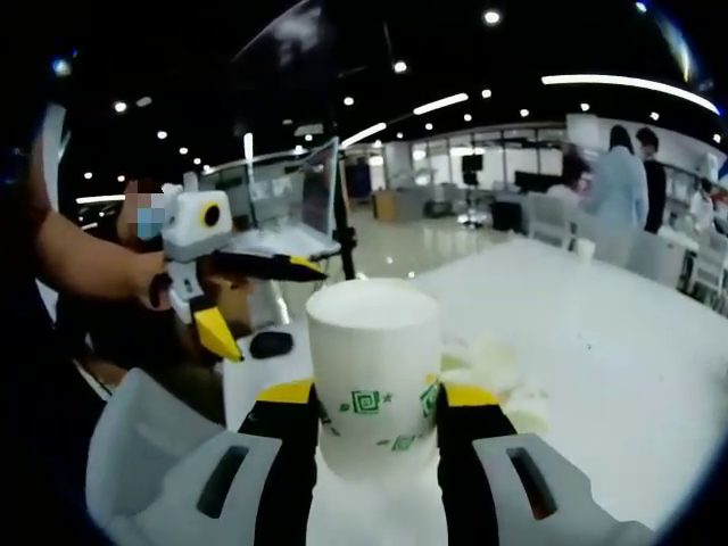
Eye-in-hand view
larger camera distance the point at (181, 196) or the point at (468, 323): The point at (468, 323)
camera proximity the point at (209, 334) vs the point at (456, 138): The point at (209, 334)
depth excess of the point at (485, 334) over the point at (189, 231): 9 in
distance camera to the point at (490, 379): 9 in
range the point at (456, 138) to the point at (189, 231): 257 in
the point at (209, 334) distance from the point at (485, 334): 17 in
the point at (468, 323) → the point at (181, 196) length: 20 in
